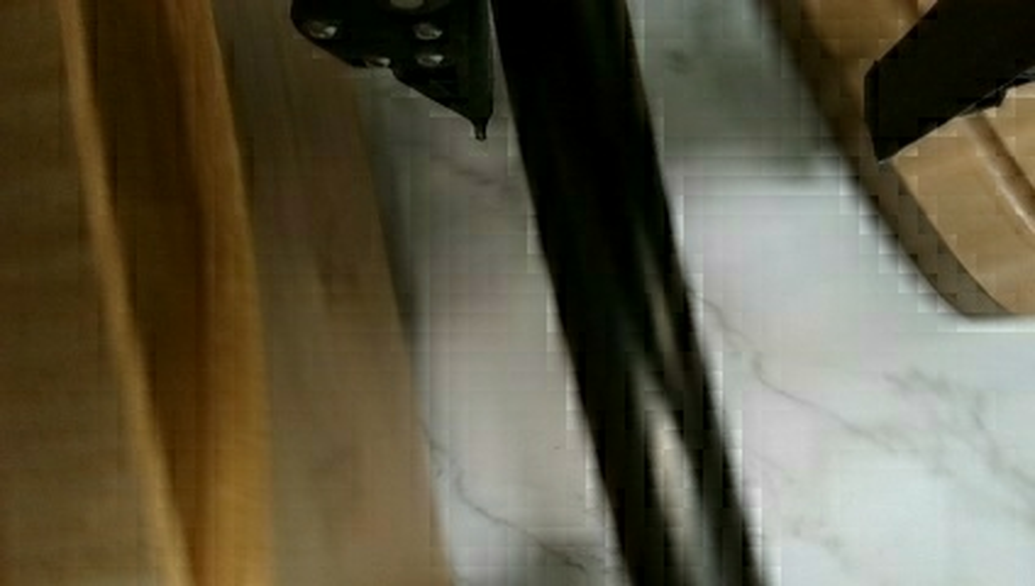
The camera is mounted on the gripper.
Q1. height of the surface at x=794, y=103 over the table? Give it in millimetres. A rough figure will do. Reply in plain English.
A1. Its height is 0 millimeters.

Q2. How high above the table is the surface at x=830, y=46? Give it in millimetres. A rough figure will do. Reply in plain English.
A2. Its height is 18 millimeters.

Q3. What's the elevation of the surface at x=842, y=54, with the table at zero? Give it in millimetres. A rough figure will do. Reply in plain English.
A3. Its height is 19 millimeters.

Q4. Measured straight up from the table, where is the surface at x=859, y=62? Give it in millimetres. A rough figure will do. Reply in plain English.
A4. Its height is 19 millimeters.

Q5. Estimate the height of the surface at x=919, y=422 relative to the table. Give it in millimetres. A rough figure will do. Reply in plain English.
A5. Its height is 0 millimeters.

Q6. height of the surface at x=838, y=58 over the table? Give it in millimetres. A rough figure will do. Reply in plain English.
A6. Its height is 19 millimeters.

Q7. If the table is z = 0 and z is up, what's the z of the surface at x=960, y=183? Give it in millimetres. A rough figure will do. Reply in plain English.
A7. Its height is 18 millimeters.

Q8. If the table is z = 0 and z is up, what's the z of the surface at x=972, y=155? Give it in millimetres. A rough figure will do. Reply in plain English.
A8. It's 18 millimeters up.

